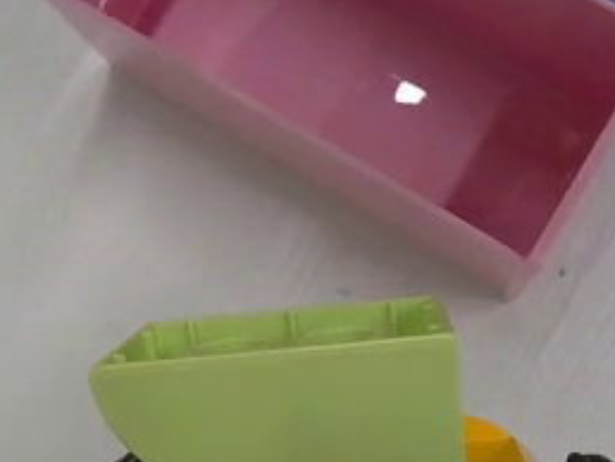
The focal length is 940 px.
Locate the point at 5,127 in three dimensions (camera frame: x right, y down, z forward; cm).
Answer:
(-10.5, -3.5, 34.7)

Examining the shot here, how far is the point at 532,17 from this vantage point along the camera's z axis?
28.3cm

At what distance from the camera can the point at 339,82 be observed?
1.088 ft

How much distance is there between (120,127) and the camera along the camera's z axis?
0.34 metres

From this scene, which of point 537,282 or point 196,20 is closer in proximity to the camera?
point 537,282

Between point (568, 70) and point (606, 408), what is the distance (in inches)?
4.35

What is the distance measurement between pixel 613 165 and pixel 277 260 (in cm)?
11.9

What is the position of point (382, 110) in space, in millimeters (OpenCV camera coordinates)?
(26, -40, 327)

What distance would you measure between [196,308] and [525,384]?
115 millimetres

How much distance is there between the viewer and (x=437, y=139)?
0.32 meters

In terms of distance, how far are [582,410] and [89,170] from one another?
0.19 meters

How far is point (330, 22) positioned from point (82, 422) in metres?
0.16

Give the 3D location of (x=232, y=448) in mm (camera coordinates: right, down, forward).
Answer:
(-10, 28, 120)

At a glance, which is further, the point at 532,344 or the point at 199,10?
the point at 199,10

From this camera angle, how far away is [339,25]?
1.101 feet

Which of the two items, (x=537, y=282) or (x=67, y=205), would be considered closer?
(x=537, y=282)

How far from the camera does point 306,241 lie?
0.33 metres

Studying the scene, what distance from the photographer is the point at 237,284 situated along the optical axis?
0.33 metres

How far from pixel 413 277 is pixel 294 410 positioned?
20.2 centimetres

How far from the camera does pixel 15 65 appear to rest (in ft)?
1.15

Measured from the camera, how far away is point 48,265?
33.5cm
